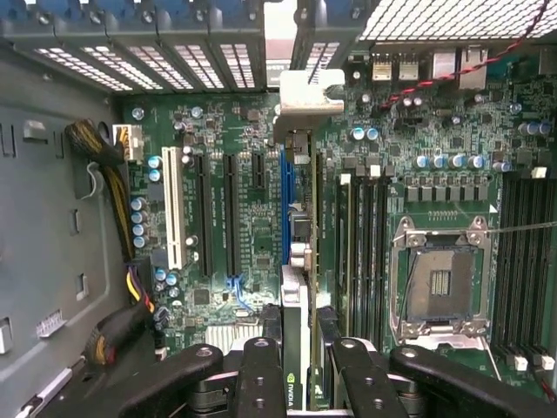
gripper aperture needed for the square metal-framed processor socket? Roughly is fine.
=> 0.08 m.
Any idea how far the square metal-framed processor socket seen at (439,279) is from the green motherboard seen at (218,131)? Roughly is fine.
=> 0.20 m.
